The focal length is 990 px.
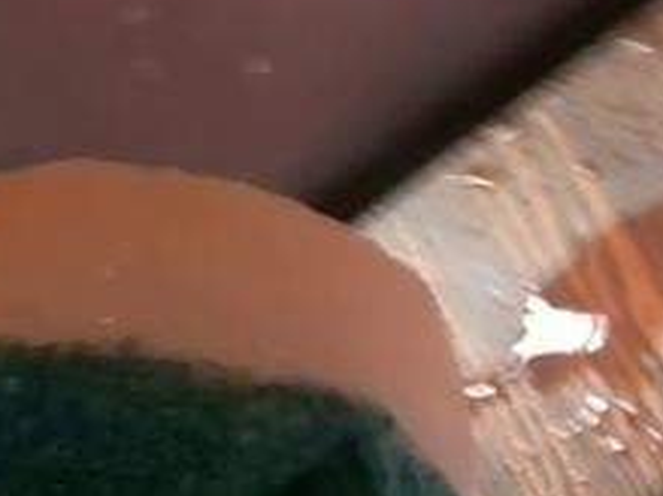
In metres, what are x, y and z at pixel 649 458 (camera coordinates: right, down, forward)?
(0.093, 0.064, 0.325)

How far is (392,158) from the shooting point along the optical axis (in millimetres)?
293

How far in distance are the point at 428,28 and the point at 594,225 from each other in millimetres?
77

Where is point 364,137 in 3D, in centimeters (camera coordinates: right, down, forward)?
(0.8, -3.2, 29.2)

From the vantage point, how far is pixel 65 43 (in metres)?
0.274

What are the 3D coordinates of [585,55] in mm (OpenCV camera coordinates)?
(70, -55, 303)

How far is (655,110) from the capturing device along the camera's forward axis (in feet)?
1.028

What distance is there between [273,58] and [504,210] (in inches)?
3.22

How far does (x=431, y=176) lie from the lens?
0.302 meters

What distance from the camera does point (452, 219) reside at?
306 mm

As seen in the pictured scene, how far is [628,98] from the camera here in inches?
12.27

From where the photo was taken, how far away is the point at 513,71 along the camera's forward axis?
0.297 meters

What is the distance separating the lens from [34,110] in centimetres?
27.4

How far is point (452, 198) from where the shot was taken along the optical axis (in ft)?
1.000
